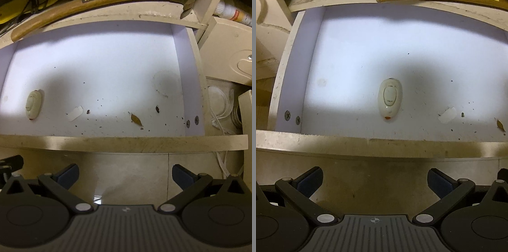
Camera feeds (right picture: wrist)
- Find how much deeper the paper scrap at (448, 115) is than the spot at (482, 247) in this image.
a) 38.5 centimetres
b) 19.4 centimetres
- b
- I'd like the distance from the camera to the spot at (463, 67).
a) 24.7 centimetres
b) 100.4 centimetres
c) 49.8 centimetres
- a
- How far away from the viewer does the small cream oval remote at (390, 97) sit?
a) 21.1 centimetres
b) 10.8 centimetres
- a
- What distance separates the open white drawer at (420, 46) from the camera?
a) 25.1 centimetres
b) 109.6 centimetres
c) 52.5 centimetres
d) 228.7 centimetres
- a
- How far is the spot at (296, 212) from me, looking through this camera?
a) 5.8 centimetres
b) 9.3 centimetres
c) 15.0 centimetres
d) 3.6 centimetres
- a
